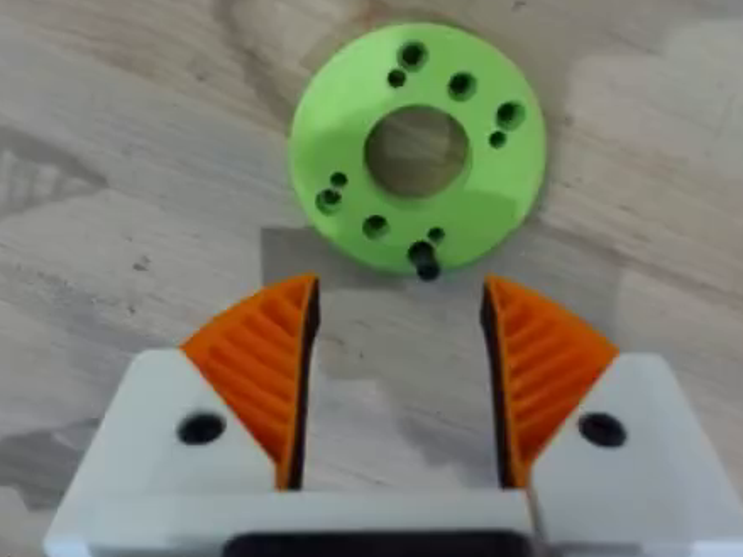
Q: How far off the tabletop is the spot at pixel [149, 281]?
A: 0.0 centimeters
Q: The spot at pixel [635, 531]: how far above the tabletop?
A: 17.1 centimeters
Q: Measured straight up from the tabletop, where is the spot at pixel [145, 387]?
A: 14.7 centimeters
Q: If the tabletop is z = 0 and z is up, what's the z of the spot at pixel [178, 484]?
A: 16.6 centimeters
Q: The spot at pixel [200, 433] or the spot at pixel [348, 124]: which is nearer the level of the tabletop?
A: the spot at pixel [348, 124]
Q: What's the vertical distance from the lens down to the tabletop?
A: 23.1 centimeters
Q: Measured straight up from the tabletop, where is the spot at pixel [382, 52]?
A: 2.0 centimeters
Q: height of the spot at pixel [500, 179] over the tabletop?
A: 1.7 centimeters
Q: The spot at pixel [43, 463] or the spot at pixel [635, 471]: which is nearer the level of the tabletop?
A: the spot at pixel [43, 463]
